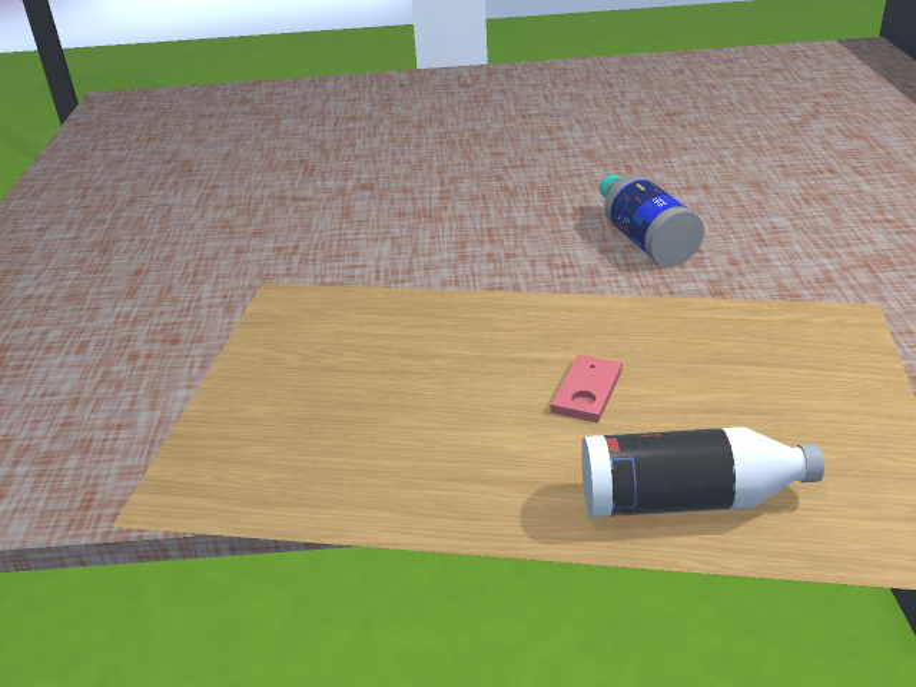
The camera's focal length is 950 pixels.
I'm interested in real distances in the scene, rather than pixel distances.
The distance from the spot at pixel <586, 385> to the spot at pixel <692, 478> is 19 centimetres.
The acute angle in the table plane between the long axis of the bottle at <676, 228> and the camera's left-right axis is 69 deg.
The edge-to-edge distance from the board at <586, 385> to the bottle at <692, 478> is 7 centimetres.
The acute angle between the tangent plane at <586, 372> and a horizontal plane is 1 deg.
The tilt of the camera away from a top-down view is 55 deg.
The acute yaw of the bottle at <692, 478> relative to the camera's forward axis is 90 deg.
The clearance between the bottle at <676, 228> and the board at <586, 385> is 19 centimetres.
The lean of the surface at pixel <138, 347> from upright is 90 deg.
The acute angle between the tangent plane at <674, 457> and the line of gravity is 63 deg.
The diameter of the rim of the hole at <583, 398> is 2 centimetres.
